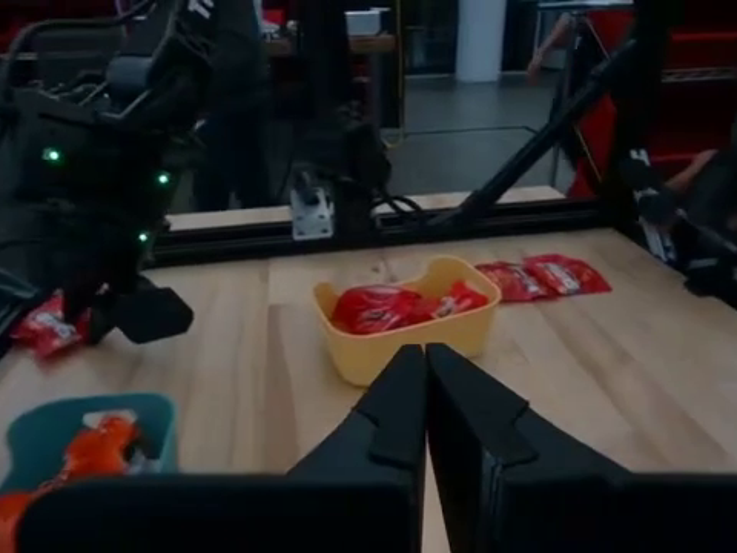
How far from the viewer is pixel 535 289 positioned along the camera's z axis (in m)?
0.541

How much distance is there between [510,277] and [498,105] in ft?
14.874

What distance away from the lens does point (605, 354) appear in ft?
1.461

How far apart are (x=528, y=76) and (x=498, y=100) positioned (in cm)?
75.8

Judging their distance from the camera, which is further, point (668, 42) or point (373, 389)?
point (668, 42)

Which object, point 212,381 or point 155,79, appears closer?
point 155,79

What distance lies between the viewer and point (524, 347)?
45.8 centimetres

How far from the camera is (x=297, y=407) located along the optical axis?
0.398 metres

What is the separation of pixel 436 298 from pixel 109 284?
0.297 metres

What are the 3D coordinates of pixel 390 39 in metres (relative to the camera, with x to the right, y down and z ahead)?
(0.107, -1.135, 2.381)

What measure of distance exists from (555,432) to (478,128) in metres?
4.339

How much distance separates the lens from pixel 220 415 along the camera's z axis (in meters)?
0.394

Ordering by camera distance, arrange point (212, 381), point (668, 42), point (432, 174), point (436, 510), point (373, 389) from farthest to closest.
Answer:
point (432, 174), point (668, 42), point (212, 381), point (436, 510), point (373, 389)

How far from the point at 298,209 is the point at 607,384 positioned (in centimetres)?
46.4

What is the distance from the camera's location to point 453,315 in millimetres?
406

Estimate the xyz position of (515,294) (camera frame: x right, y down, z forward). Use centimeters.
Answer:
(15.8, 1.9, 53.4)

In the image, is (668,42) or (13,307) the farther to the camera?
(668,42)

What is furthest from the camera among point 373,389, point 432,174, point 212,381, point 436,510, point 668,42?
point 432,174

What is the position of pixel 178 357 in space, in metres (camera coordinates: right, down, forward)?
(-0.177, 0.075, 0.464)

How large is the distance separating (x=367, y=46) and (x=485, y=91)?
2967mm

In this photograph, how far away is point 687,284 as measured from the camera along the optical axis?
1.797 feet

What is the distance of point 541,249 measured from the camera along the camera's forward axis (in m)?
0.638

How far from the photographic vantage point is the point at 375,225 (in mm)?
650
